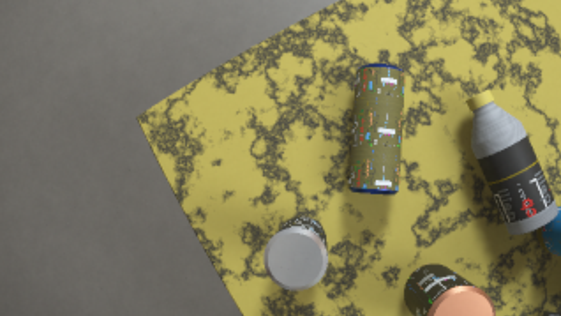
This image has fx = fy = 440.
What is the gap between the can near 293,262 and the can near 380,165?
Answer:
4.9 cm
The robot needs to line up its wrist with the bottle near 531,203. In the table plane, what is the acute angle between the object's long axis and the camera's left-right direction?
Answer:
65 degrees
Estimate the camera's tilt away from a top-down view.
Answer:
6 degrees
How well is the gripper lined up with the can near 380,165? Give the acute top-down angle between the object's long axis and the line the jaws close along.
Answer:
85 degrees
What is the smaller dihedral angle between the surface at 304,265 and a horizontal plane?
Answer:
0 degrees
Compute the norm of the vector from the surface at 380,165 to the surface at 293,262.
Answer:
14.1 cm
